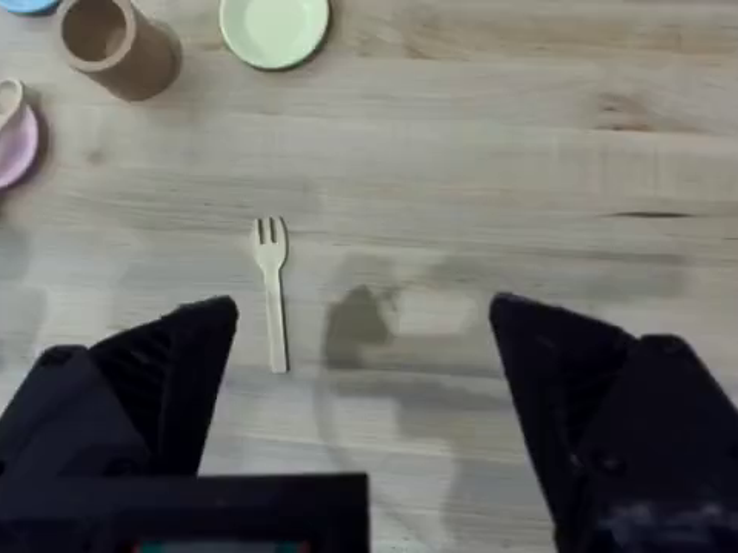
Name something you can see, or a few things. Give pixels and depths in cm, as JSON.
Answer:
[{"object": "fork", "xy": [271, 284], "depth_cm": 40.3}, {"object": "plate", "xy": [16, 154], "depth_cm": 41.4}]

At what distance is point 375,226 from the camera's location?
0.403m

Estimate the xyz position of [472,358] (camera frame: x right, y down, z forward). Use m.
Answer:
(0.072, 0.058, 0.396)

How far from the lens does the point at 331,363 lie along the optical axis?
40.3 centimetres

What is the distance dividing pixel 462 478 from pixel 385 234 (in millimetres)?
179

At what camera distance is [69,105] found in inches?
16.56

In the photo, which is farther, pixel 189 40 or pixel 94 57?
pixel 189 40

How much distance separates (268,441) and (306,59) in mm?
280

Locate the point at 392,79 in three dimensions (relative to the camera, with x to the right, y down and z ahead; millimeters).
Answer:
(17, -143, 405)

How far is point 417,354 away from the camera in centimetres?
39.9

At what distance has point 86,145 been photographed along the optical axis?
419mm

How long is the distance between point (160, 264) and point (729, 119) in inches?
16.31

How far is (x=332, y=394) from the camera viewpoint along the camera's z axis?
40.2cm

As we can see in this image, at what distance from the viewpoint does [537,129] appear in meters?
0.397

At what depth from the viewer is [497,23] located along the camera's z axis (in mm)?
401

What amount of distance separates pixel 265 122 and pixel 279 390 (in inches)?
7.74
